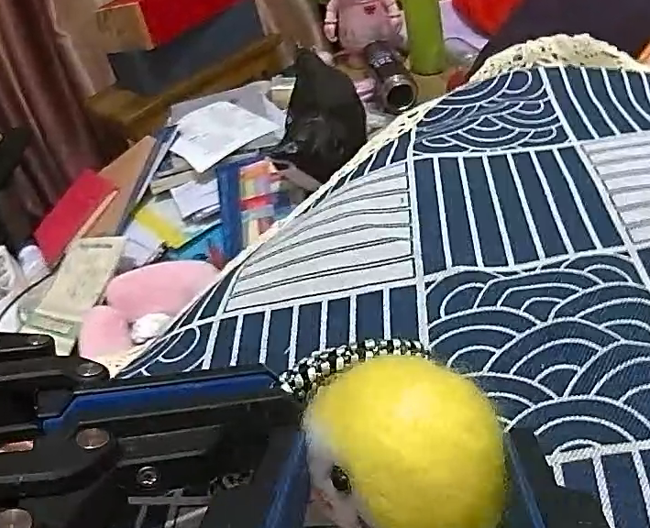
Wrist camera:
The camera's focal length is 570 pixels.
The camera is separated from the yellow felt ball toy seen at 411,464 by 98 millimeters.
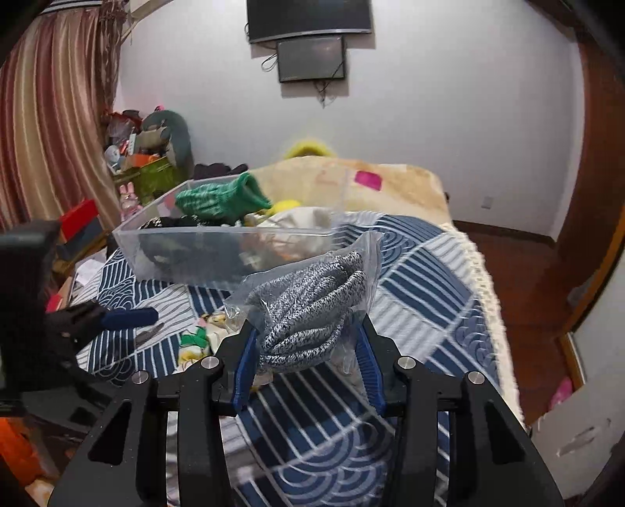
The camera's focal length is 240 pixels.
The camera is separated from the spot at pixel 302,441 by 117 millimeters.
